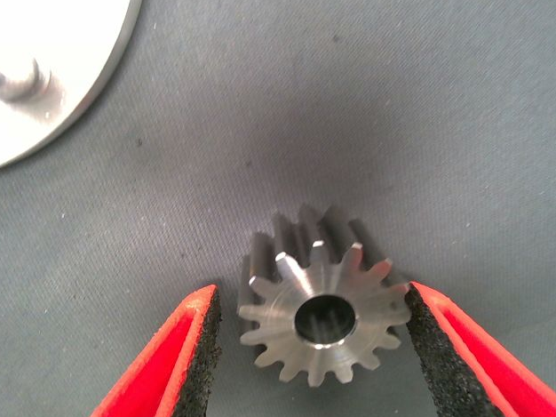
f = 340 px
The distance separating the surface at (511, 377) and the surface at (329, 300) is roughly four centimetres.
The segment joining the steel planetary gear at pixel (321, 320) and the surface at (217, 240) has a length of four centimetres.
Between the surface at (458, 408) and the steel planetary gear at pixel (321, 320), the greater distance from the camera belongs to the steel planetary gear at pixel (321, 320).
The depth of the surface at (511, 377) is six centimetres.
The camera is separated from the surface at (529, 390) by six centimetres.
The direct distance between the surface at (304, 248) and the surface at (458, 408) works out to five centimetres.
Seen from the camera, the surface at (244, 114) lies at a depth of nine centimetres.
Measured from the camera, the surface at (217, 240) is ten centimetres away.
